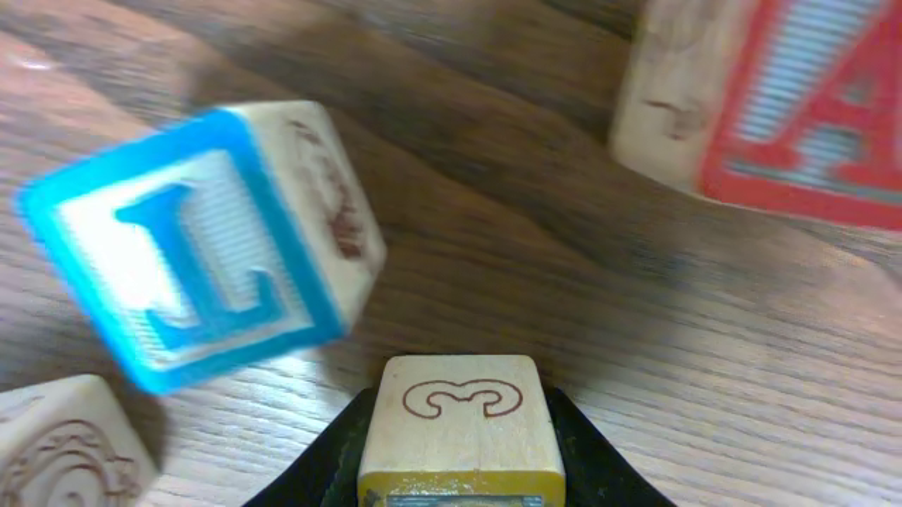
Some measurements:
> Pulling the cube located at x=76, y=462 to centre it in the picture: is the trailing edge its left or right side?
Left
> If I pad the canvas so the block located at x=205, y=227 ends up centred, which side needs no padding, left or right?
Right
